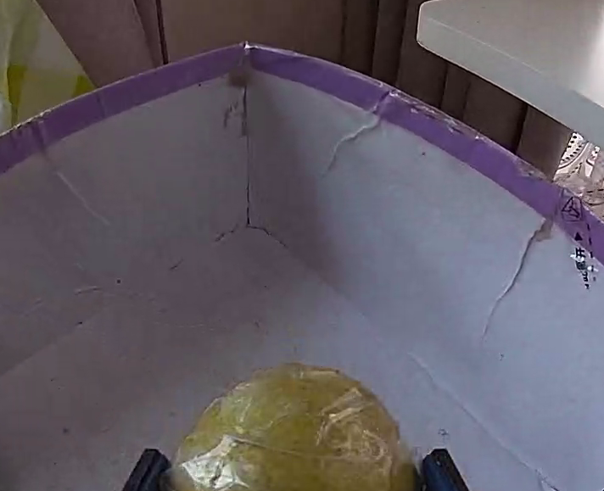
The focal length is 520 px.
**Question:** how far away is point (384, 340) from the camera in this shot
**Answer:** Its depth is about 9.9 inches.

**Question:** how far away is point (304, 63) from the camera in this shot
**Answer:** Its depth is about 8.6 inches.

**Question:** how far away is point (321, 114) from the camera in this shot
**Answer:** Its depth is about 8.9 inches.

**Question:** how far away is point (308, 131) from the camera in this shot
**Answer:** Its depth is about 9.4 inches.

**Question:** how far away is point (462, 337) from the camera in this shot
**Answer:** Its depth is about 8.7 inches.

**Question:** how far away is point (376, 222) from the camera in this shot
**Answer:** Its depth is about 9.2 inches.

